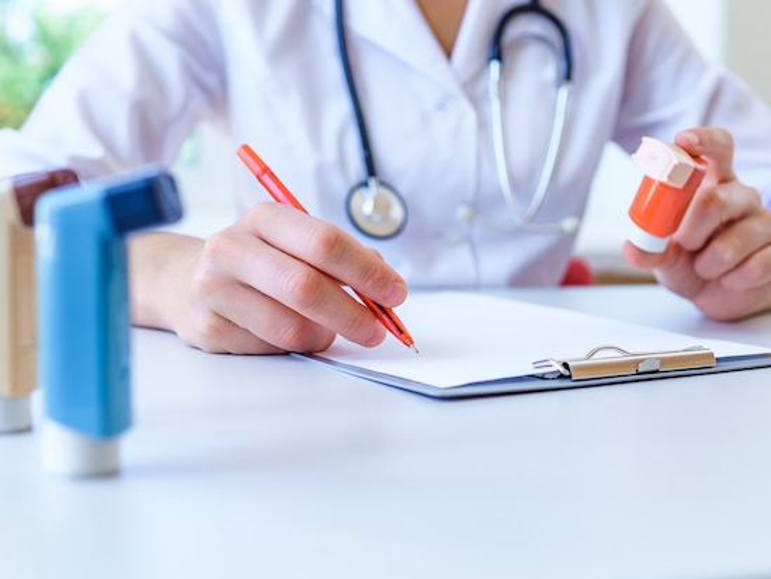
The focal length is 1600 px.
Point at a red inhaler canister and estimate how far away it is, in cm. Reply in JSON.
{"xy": [662, 191], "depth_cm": 89.2}
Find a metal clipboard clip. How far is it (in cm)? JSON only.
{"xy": [627, 363], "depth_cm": 82.1}
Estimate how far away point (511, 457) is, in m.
0.687
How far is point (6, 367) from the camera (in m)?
0.672
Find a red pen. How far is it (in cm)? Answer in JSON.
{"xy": [294, 203], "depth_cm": 84.0}
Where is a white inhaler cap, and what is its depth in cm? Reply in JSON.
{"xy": [77, 453], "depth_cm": 64.9}
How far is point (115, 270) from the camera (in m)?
0.618
